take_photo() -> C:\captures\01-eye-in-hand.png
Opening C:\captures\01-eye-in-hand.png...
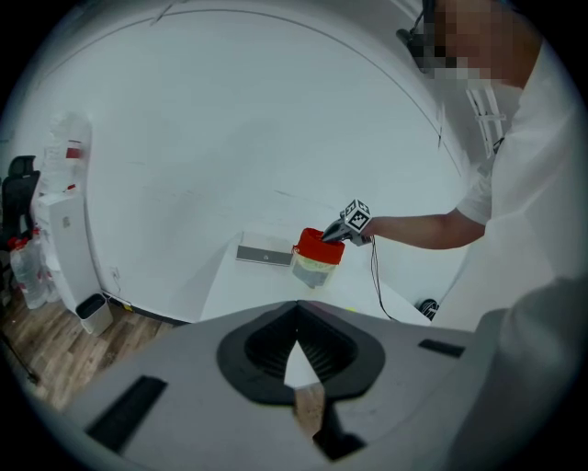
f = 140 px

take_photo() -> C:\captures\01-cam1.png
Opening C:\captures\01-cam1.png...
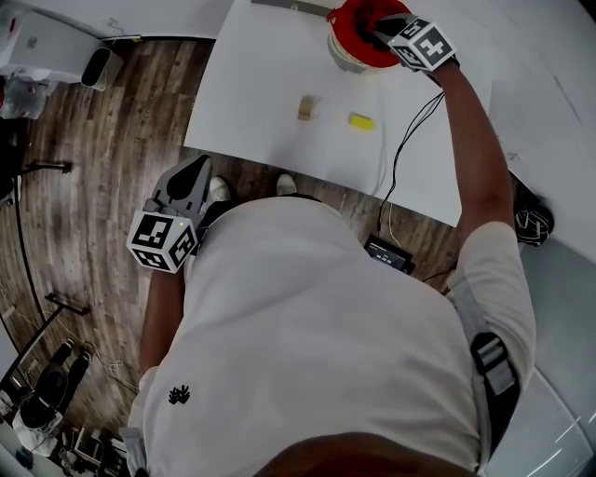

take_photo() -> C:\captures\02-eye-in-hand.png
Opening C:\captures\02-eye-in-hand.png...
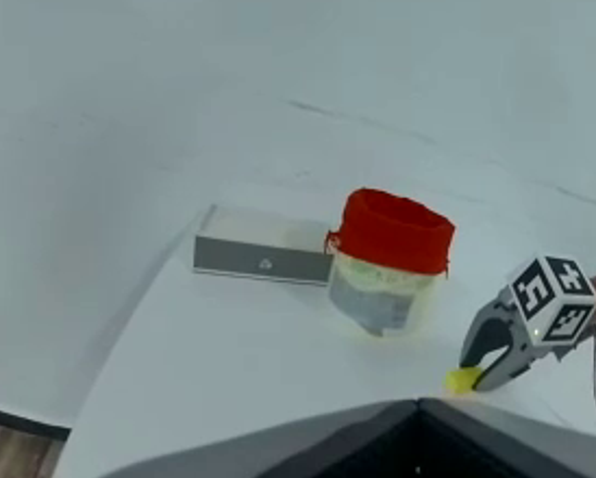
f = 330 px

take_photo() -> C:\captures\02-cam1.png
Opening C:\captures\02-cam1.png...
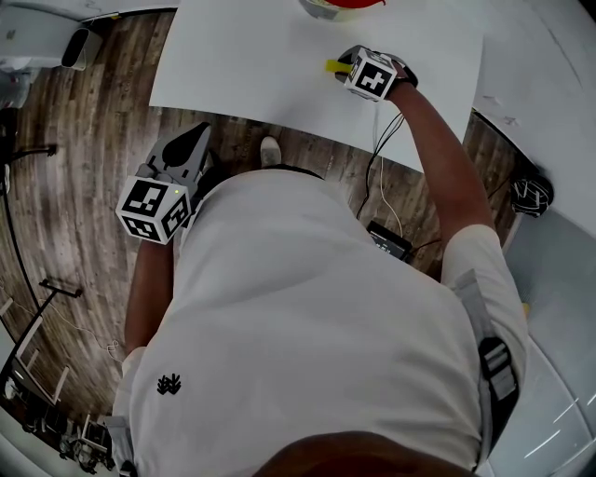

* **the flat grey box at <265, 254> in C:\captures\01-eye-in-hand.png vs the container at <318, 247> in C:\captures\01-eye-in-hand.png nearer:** the container
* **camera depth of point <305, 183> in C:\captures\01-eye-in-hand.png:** 659 mm
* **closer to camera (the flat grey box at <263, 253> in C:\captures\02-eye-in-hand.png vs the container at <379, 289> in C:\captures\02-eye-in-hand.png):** the container
